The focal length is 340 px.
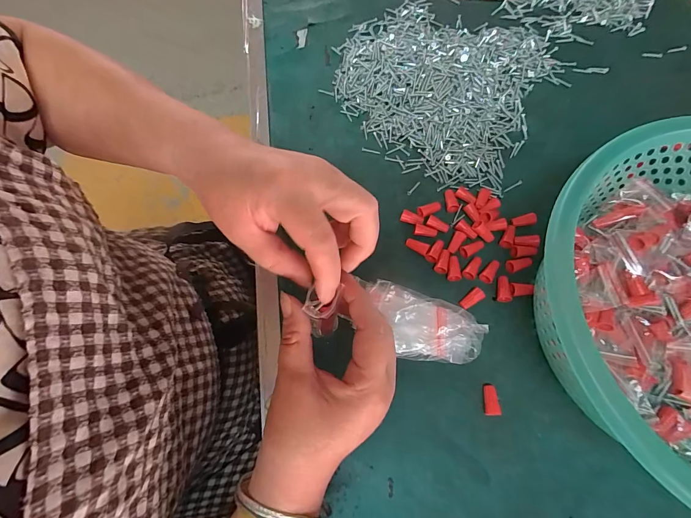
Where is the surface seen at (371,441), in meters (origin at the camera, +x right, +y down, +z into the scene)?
(0.021, 0.150, 0.280)

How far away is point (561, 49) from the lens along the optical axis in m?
0.427

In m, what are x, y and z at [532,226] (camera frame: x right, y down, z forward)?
(0.184, -0.032, 0.335)

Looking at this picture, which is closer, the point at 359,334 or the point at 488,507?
the point at 359,334

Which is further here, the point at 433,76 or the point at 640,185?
the point at 433,76

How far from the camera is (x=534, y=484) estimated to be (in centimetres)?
26.6

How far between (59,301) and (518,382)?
0.330m

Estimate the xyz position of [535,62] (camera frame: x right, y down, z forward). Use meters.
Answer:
(0.229, -0.237, 0.412)

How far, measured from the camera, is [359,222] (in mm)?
204

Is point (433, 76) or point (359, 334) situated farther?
point (433, 76)

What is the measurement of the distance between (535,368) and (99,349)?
0.324 metres

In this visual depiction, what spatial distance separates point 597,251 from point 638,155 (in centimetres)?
7.9

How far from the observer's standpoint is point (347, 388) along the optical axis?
0.199m

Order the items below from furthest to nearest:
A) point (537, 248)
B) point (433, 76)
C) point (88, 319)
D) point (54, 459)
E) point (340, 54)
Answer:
1. point (340, 54)
2. point (433, 76)
3. point (537, 248)
4. point (88, 319)
5. point (54, 459)

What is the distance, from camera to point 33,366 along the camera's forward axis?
0.507 ft

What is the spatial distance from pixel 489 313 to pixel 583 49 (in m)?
0.375

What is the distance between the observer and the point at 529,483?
0.872ft

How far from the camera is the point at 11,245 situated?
16.3 cm

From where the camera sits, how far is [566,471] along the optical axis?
10.58 inches

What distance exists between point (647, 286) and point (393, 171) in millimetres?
244

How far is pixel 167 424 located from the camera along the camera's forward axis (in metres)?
0.221

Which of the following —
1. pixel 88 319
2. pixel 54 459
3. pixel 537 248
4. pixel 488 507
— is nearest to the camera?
pixel 54 459

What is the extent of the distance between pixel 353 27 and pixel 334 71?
80 millimetres
